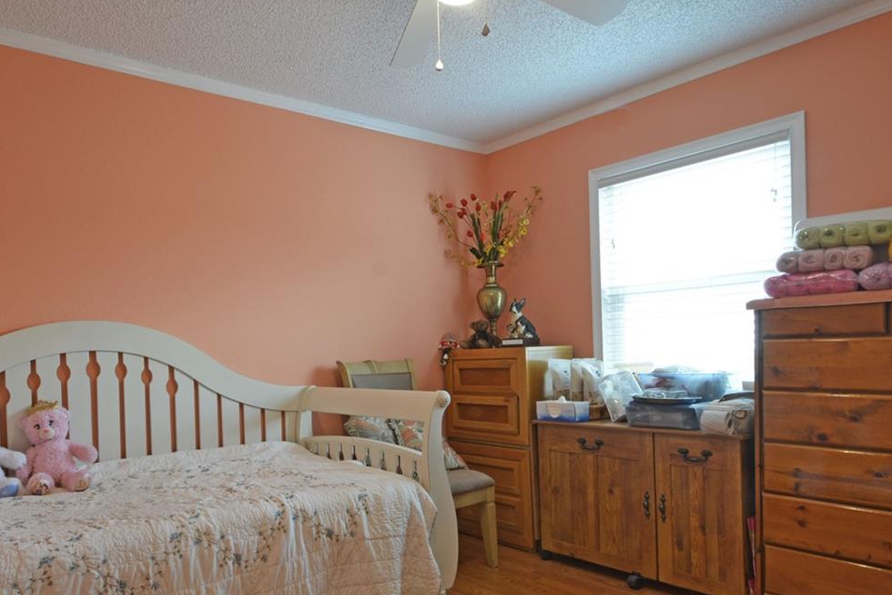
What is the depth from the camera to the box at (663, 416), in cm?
277.9
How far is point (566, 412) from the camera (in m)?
3.106
